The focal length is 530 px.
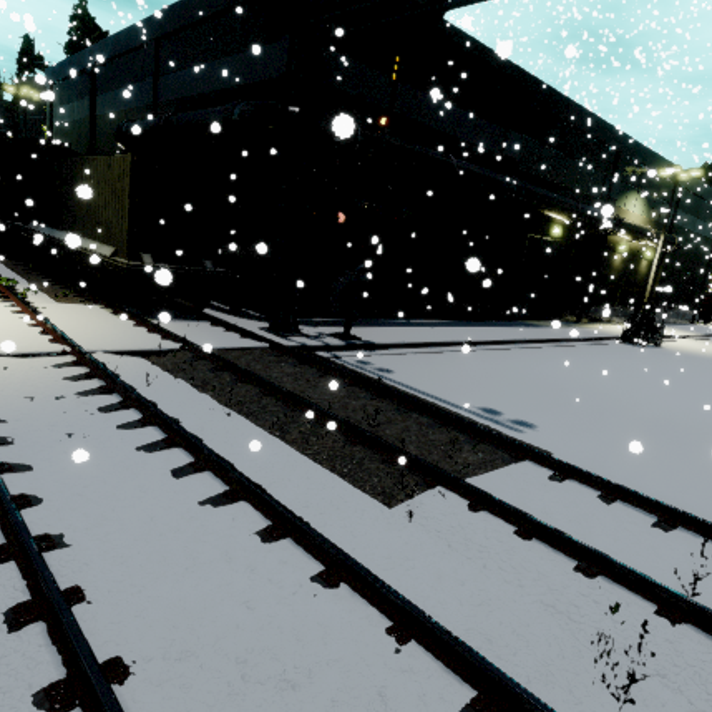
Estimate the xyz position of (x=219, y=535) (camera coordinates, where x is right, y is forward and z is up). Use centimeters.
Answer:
(-129, 511, -173)

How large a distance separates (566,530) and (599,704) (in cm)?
269

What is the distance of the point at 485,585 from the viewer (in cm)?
496

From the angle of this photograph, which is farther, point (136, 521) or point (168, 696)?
point (136, 521)

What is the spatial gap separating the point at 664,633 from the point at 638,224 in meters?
32.0

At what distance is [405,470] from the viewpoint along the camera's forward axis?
288 inches

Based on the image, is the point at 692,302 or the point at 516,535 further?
the point at 692,302

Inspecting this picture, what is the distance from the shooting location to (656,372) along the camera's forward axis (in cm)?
1928

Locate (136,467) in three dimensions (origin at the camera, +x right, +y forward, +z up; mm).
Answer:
(-2550, 6306, -1317)

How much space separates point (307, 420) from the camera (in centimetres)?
870

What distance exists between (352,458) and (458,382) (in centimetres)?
651

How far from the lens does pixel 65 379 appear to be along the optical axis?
9.00 meters

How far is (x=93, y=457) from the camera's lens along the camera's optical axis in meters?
6.40

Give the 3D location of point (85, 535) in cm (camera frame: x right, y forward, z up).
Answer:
(-242, 485, -162)

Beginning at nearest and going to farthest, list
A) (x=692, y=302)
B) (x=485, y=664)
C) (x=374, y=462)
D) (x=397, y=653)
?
(x=485, y=664), (x=397, y=653), (x=374, y=462), (x=692, y=302)

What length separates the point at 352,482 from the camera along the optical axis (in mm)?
6956

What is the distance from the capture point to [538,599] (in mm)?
4890

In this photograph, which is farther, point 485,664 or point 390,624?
point 390,624

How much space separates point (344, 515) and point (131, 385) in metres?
4.98

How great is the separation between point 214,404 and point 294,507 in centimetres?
381

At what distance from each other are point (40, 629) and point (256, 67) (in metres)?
18.3

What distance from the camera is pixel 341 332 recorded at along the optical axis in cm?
1667

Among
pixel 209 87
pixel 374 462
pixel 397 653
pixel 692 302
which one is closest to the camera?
pixel 397 653
